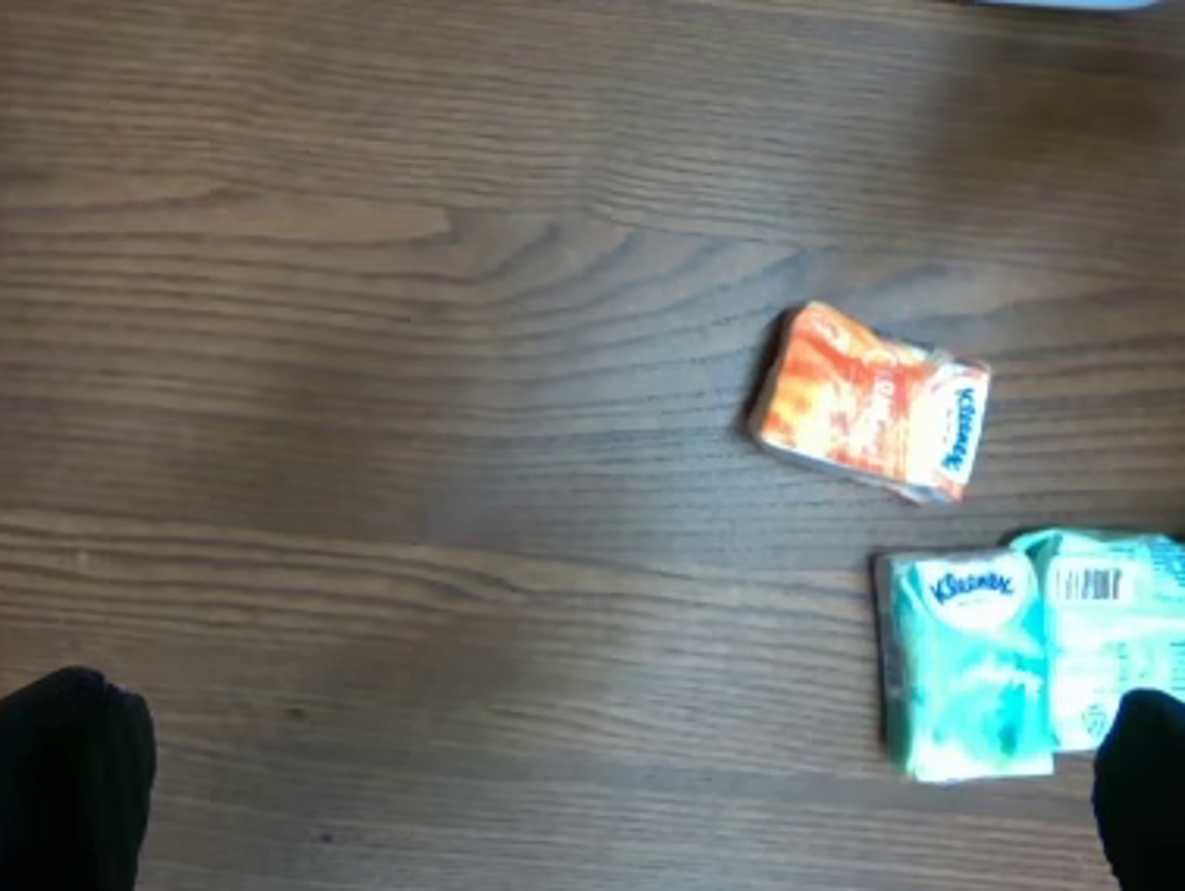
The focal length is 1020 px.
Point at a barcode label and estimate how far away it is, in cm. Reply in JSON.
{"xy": [1089, 585], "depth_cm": 35.5}
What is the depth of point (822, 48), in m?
0.392
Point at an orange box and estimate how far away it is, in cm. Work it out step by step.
Position in the image: (873, 406)
Opposite edges: (774, 368), (976, 444)
Size in pixels = sqrt((976 - 774)^2 + (444 - 368)^2) = 216 px
Physical size ≈ 7.5 cm
Depth = focal length * physical size / size in pixels = 1020 * 7.5 / 216 = 35.4 cm
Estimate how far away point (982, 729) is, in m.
0.350
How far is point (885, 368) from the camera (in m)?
0.353
